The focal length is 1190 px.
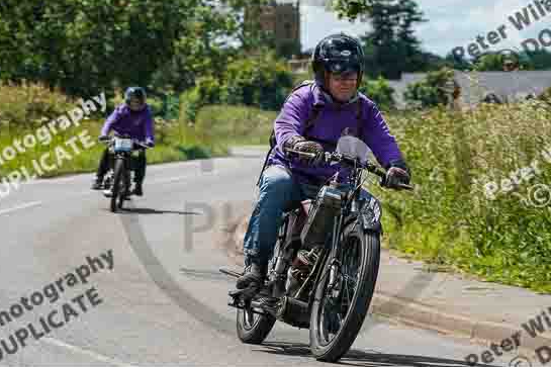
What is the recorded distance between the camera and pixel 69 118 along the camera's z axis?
39944 mm

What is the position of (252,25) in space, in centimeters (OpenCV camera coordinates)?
(-134, -911, 6850)

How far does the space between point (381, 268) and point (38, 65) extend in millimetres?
40070

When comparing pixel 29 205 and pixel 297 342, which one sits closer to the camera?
pixel 297 342

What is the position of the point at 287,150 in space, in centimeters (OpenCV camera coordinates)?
(8, -22, 790)

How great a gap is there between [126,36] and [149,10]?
1.71m

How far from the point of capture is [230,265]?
14.5 metres

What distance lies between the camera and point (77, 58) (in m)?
51.3

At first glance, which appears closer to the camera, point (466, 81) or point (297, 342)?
point (297, 342)

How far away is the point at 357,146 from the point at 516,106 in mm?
7572

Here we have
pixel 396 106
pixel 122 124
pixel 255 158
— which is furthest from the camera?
pixel 255 158

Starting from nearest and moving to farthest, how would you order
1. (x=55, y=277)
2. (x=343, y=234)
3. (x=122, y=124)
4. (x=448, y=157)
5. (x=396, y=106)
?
(x=343, y=234) → (x=55, y=277) → (x=448, y=157) → (x=396, y=106) → (x=122, y=124)

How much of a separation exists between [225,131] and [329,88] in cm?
5564

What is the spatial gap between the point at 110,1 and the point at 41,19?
3408mm

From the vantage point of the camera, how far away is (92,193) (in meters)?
24.5

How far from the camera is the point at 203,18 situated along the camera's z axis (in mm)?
58326

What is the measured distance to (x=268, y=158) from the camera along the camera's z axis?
857 cm

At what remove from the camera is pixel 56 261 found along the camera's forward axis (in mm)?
13947

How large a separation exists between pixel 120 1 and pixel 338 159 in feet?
148

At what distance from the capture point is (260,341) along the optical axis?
8.67m

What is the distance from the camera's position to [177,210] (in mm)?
21649

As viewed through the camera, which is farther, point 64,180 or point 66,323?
point 64,180

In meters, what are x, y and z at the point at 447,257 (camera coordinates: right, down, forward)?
(1.94, 0.83, 13.41)
